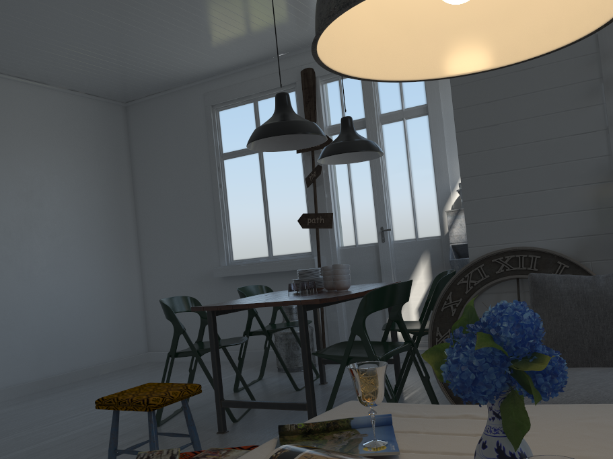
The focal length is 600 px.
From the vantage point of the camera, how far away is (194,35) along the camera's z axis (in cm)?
637

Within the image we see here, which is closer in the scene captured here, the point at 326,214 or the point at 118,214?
the point at 326,214

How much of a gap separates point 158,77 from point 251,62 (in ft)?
4.00

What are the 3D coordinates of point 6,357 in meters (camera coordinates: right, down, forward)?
(-3.30, 1.41, 6.55)

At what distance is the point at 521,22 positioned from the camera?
54.4 inches

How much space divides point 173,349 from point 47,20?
3.38 m

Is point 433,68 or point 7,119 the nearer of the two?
point 433,68

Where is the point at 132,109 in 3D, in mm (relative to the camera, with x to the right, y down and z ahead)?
(-2448, -1697, 8476)

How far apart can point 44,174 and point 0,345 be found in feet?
6.84

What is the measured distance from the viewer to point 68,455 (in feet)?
13.5

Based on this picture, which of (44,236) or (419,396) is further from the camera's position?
(44,236)

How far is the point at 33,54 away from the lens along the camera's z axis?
6453 mm

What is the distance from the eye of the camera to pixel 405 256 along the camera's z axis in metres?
6.52

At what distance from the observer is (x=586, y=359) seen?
2803 millimetres

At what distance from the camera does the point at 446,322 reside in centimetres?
375

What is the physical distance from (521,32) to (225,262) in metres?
6.53

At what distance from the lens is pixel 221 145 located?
306 inches

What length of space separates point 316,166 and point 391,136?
2.96 feet

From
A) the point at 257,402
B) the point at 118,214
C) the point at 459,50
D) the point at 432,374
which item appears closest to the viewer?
the point at 459,50

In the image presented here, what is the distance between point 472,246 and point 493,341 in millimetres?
2830

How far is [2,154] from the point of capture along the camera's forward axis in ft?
22.3

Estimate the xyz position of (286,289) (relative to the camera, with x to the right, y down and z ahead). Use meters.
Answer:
(-0.24, 0.73, 7.23)

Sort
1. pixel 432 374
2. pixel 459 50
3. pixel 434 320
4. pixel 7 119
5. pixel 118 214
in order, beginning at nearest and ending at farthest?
1. pixel 459 50
2. pixel 434 320
3. pixel 432 374
4. pixel 7 119
5. pixel 118 214
